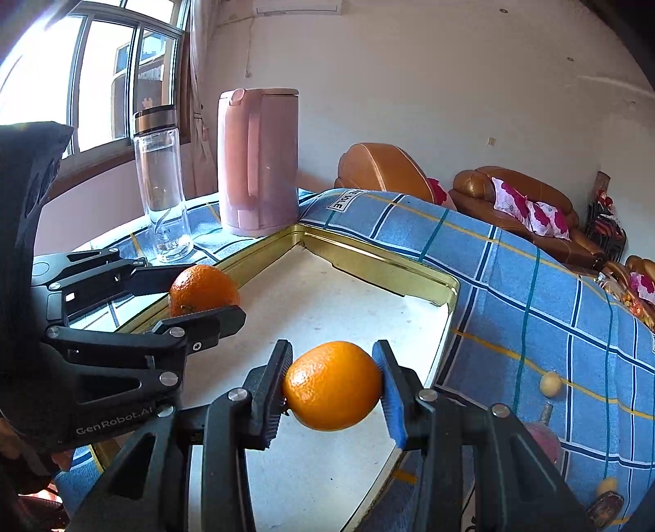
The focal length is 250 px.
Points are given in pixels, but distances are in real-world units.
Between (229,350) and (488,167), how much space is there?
9.380 ft

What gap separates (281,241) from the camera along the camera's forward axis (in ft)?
0.929

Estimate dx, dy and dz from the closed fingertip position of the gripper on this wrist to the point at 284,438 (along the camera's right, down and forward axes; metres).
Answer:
(-0.030, 0.063, 0.006)

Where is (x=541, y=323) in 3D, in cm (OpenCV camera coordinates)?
(25.2, 4.9, 21.9)

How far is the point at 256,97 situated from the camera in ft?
0.760

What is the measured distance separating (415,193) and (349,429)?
44.31 inches

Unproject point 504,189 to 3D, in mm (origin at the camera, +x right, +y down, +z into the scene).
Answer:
(1602, -846, 1787)

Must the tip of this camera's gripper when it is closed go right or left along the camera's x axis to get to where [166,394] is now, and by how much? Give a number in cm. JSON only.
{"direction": "left", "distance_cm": 5.7}

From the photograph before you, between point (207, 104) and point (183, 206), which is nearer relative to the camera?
point (183, 206)

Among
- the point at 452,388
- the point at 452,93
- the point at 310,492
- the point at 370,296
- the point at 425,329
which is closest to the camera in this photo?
the point at 310,492

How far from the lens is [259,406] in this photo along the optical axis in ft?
0.238

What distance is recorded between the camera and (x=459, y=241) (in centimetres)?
30.4

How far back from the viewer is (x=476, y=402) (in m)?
0.161

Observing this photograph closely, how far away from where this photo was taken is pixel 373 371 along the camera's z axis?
9.3cm

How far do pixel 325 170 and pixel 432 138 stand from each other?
3.670ft

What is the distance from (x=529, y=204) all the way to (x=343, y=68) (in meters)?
2.138

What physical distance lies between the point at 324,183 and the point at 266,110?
2.198 metres

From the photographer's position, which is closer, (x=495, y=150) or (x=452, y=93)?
(x=452, y=93)

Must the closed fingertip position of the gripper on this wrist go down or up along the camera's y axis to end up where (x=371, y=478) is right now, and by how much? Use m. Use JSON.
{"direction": "down", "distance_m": 0.081}

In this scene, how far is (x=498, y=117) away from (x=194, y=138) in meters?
2.989

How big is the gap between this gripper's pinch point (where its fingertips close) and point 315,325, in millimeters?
94

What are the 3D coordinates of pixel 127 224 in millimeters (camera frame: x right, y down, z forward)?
(-369, -103, 337)

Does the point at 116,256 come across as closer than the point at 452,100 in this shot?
Yes

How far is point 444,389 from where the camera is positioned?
0.174 metres

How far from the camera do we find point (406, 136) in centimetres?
203.8

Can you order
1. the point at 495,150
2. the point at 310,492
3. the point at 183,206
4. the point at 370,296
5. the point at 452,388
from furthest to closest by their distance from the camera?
the point at 495,150 → the point at 183,206 → the point at 370,296 → the point at 452,388 → the point at 310,492

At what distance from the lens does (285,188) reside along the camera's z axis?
0.360m
